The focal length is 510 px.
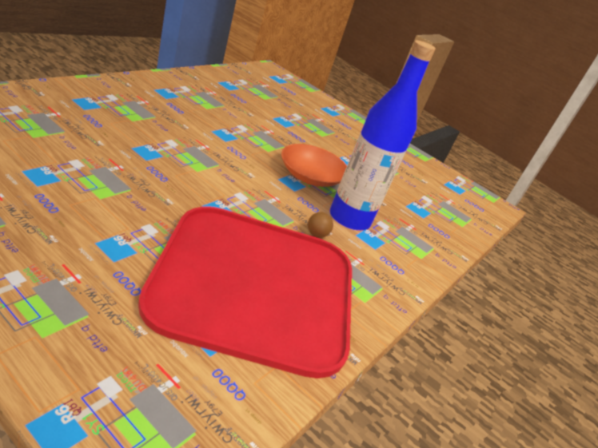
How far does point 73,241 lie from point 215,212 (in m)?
0.203

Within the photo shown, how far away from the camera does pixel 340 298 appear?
68.5cm

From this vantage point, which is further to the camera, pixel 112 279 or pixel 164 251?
pixel 164 251

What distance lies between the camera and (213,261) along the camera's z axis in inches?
26.37

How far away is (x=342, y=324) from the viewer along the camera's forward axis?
2.118ft

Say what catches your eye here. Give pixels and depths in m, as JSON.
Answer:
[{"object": "ball", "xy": [320, 224], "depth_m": 0.762}, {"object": "tray", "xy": [252, 293], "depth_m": 0.643}, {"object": "bottle", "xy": [380, 146], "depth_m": 0.750}, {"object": "bowl", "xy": [313, 164], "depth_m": 0.968}]

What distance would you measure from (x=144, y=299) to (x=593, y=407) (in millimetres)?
1897

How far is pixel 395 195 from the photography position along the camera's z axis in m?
0.978

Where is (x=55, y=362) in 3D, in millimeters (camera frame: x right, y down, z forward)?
(-235, 133, 493)

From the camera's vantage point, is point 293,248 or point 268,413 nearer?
point 268,413

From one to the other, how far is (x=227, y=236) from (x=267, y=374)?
23.1 centimetres

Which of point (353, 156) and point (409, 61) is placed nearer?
point (409, 61)

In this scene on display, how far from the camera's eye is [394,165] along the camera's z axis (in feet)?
2.542

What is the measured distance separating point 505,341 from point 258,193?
1575 mm

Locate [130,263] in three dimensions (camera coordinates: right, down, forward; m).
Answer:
(-0.207, 0.049, 0.627)

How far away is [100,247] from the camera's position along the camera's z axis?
0.635m

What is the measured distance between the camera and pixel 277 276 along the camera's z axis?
683mm

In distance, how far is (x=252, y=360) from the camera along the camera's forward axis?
560 millimetres
